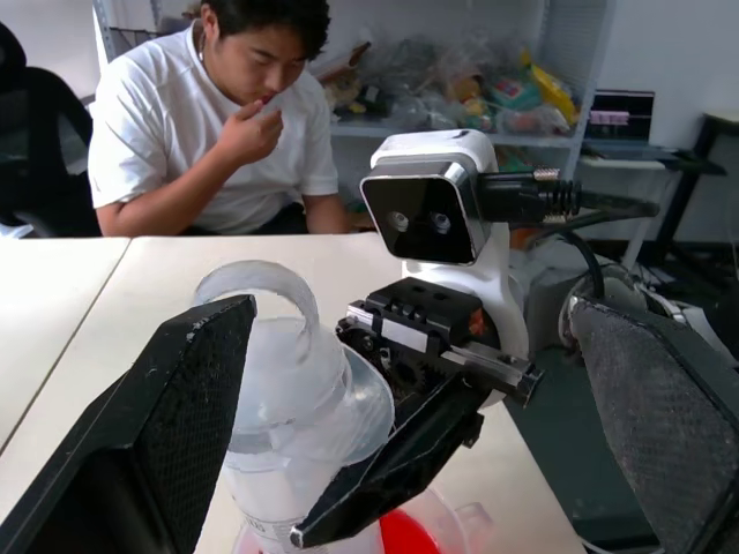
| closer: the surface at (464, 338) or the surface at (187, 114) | The surface at (464, 338) |
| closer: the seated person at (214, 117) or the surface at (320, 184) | The seated person at (214, 117) |
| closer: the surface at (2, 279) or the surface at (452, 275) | The surface at (452, 275) |
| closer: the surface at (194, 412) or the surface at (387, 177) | The surface at (194, 412) |
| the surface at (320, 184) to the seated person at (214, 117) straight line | 26.9cm |
